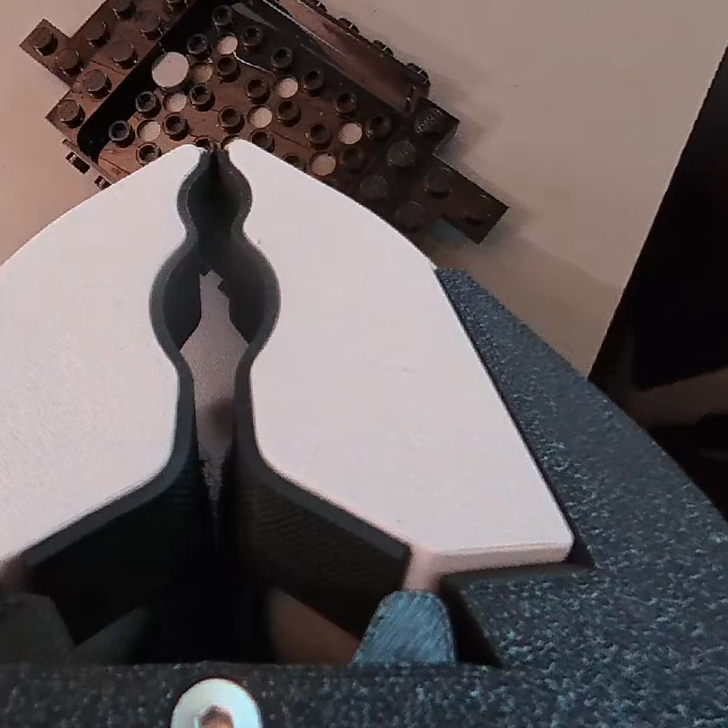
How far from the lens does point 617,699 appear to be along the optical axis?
0.065 metres

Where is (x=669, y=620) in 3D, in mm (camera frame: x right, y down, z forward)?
(22, 18, 70)

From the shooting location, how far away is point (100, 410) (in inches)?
3.00

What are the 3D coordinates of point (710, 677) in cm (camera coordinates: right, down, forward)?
(2.4, 2.1, 6.8)

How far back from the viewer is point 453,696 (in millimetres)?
59

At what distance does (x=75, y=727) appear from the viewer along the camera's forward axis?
0.175ft

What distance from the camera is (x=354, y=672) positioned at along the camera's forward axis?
0.195ft

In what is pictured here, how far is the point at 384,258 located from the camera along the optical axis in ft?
0.328

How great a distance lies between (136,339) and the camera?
8.4cm

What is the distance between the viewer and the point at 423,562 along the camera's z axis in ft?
0.231

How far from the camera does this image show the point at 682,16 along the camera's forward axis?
5.76 inches
